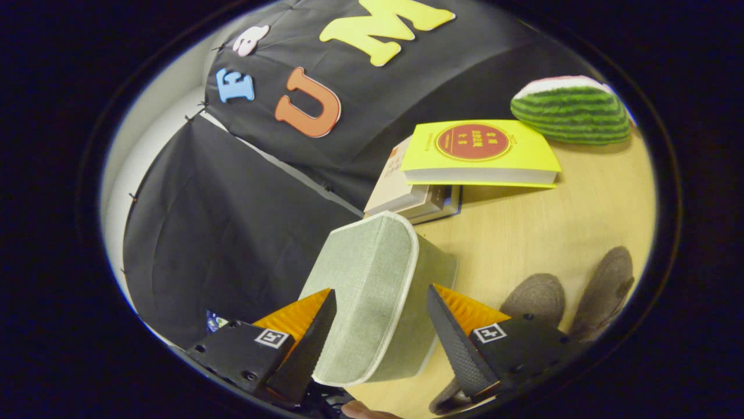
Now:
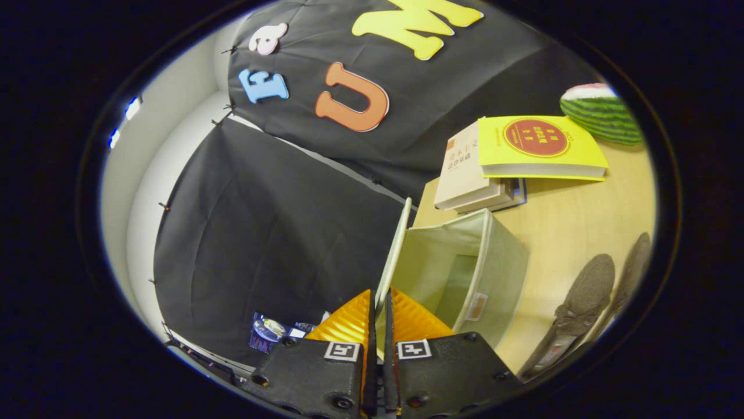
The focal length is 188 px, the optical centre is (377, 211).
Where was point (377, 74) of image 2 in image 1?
[333, 80]
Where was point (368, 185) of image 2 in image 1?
[319, 191]
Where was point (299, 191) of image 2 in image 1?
[253, 193]
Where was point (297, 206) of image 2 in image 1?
[249, 208]
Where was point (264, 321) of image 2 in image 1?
[217, 320]
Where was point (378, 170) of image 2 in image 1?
[330, 177]
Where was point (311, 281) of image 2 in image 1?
[261, 284]
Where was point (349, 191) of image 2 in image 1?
[300, 196]
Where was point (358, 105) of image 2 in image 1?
[313, 111]
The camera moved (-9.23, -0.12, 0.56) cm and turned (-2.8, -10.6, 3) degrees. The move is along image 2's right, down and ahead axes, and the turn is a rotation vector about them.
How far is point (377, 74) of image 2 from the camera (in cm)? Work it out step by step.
In image 1: (333, 80)
Lens distortion: too large to triangulate
Depth ~ 45.2 cm
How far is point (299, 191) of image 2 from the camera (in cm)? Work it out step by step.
In image 1: (253, 193)
Lens distortion: too large to triangulate
Depth ~ 95.4 cm
